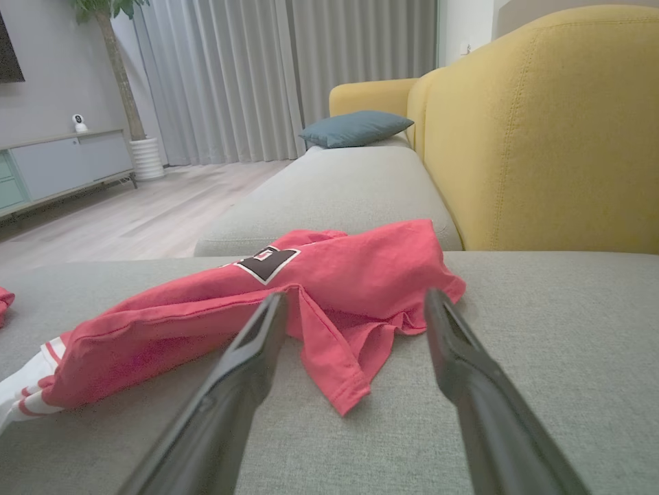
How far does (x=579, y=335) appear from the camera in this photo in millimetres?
261

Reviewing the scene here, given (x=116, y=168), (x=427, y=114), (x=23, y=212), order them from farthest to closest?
(x=116, y=168) > (x=23, y=212) > (x=427, y=114)

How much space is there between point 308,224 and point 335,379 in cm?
48.8

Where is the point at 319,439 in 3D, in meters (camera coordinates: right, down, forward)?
(-0.006, 0.120, 0.203)

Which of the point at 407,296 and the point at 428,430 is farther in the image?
the point at 407,296

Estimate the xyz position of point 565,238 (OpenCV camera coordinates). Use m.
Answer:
(0.380, -0.016, 0.520)

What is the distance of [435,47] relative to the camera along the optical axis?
323.4 centimetres

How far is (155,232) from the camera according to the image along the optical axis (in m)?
1.867

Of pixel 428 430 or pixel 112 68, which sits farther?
pixel 112 68

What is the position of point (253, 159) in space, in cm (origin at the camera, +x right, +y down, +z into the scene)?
(-84.0, -96.9, 391.8)

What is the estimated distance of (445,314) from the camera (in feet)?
0.306

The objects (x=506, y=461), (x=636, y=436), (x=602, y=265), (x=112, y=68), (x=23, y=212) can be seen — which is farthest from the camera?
(x=112, y=68)

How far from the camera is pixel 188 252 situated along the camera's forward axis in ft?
5.127

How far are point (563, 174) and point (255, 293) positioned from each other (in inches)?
19.36

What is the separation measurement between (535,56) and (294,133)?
3.466 metres

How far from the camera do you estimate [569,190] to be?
49.3cm

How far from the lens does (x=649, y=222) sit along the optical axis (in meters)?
0.494

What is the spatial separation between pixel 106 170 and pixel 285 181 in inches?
94.75

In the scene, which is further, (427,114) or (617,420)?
(427,114)

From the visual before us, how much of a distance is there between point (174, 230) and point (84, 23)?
238.1 cm

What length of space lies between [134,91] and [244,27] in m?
1.258

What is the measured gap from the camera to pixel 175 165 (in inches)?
159.95

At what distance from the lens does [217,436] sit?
2.48 inches
